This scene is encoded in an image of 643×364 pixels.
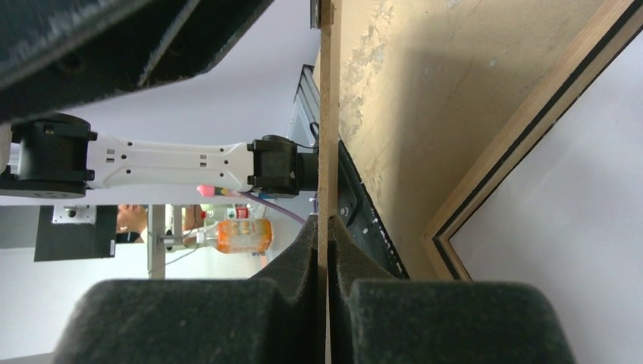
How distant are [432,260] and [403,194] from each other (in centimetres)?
9.6

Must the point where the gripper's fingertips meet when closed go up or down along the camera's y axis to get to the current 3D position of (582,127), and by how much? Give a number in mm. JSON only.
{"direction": "up", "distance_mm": 52}

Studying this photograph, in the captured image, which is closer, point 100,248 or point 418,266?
point 418,266

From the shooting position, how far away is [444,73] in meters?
0.323

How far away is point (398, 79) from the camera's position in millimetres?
398

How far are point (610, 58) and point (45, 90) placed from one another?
0.856ft

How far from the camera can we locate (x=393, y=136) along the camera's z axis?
0.407 metres

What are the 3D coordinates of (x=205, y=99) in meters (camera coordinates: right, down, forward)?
(-0.264, -0.190, 0.707)

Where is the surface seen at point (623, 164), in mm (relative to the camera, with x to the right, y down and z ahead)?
(167, -13, 184)

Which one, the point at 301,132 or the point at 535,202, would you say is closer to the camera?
the point at 535,202

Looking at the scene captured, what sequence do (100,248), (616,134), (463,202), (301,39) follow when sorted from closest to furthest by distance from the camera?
(616,134)
(463,202)
(301,39)
(100,248)

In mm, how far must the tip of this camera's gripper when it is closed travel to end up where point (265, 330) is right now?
116

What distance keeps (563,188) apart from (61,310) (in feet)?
11.374

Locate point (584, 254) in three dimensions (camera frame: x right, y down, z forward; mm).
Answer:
(160, 42, 202)

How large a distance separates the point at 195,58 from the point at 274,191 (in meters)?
0.381

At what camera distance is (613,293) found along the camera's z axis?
18.9 centimetres

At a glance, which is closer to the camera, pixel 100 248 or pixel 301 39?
pixel 301 39

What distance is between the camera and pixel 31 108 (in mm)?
78

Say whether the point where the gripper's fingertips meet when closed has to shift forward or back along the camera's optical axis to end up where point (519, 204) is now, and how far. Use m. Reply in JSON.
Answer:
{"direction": "forward", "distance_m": 0.092}

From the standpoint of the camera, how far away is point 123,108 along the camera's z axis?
0.675m

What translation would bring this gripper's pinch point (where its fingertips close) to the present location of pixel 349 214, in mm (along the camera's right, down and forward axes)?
(34, 24, 343)

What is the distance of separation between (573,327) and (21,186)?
1.668 feet

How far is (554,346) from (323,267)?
65 millimetres

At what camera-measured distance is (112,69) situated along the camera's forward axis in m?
0.089

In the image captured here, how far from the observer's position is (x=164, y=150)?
41.7 centimetres

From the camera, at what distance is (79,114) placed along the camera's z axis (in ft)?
2.161

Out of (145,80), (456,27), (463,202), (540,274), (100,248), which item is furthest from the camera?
(100,248)
